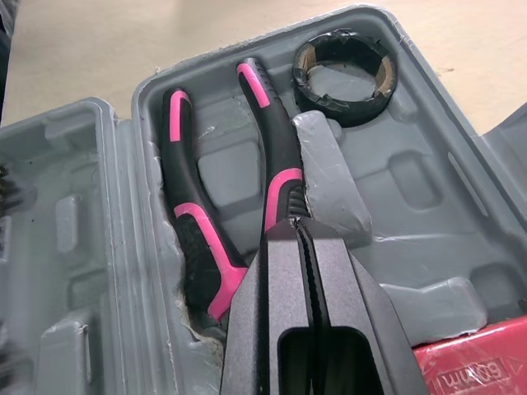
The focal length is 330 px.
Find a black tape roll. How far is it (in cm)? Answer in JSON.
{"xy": [342, 45], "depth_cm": 14.6}
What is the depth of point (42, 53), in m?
0.205
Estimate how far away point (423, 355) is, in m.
0.094
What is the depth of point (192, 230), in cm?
11.9
